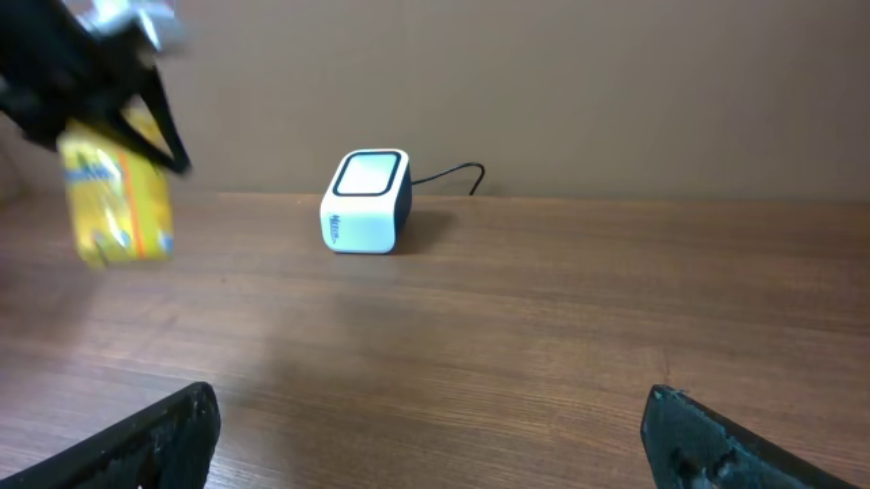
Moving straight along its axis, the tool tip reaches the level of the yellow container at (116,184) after 20.4 cm.
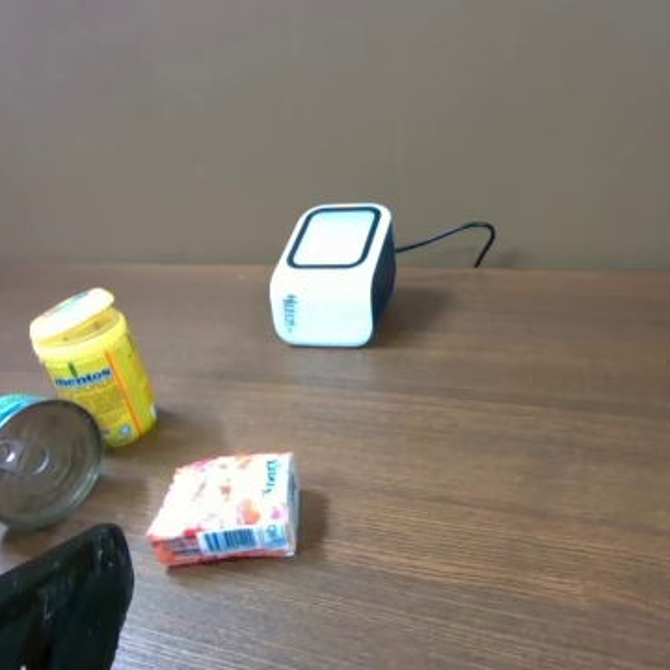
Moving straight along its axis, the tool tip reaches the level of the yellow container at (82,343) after 27.1 cm.
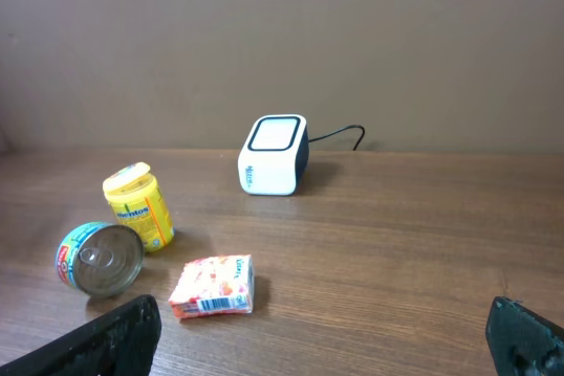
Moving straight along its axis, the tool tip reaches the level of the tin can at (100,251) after 20.6 cm.
